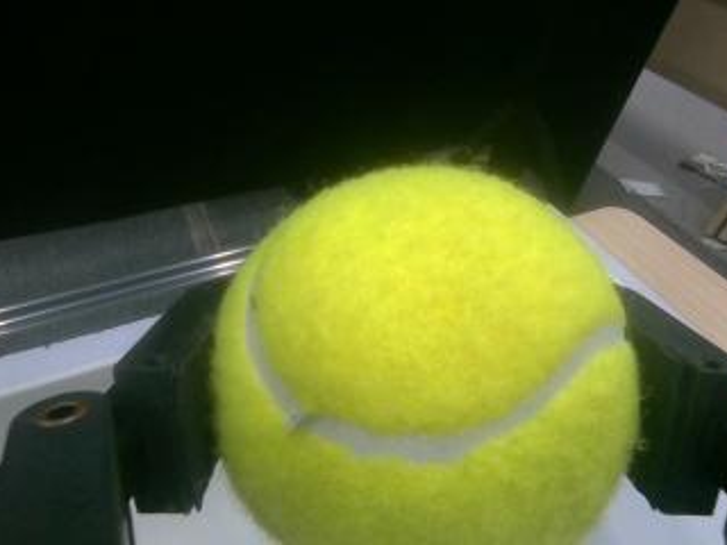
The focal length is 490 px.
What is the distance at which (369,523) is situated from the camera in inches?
2.39

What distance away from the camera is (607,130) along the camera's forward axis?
1215 mm

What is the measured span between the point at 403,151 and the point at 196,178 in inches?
22.26

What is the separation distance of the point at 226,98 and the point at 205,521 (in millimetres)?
1039

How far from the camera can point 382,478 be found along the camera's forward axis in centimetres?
6.0

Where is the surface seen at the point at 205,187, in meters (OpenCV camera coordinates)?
(-0.399, -0.215, 1.246)

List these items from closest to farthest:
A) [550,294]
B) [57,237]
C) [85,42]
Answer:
1. [550,294]
2. [85,42]
3. [57,237]

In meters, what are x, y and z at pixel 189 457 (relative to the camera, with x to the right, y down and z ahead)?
(-0.024, 0.026, 0.068)

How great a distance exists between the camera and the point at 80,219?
3.836 feet

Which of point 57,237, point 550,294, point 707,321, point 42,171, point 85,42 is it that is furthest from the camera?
point 57,237

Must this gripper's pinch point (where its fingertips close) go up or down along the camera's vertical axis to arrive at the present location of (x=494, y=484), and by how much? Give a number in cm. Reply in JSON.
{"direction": "down", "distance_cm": 1.7}

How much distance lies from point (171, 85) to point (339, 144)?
439mm

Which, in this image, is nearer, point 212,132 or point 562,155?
point 212,132

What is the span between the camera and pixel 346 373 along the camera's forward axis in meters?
0.060

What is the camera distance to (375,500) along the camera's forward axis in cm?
6.0

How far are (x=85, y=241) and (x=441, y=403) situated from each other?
139.8 centimetres

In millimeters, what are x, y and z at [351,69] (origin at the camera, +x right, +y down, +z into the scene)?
(-29, -475, 1150)

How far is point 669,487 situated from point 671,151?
7.285 ft

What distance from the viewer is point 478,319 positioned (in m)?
0.061

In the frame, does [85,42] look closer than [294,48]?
Yes

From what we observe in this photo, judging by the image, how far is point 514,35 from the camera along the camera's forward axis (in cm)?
121.5

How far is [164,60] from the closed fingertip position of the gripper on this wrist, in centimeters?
106.0

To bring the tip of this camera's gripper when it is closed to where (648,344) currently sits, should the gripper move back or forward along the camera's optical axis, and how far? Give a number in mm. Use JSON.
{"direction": "back", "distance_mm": 36}

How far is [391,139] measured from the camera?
53.07 inches

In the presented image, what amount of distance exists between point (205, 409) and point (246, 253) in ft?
4.046

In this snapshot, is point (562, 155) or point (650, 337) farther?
point (562, 155)

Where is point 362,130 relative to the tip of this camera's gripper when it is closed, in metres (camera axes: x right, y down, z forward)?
(-0.011, -0.381, 1.182)
